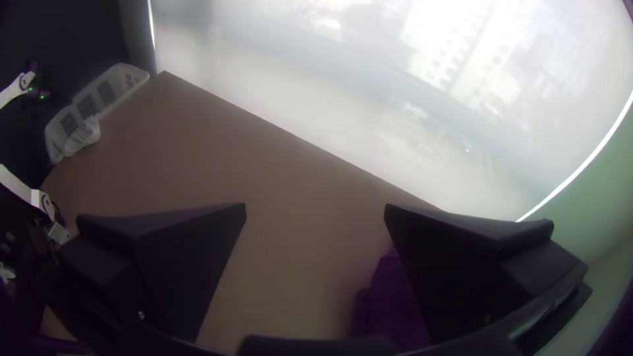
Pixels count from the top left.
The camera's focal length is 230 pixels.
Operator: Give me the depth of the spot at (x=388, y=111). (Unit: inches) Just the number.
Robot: 24.1
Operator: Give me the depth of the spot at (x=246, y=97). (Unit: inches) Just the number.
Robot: 32.6
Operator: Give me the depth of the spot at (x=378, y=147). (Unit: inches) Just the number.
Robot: 27.8
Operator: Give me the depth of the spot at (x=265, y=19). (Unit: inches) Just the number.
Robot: 22.7
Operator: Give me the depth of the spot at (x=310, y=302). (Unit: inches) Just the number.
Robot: 14.4
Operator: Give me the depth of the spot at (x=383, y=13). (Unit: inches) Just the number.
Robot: 17.3
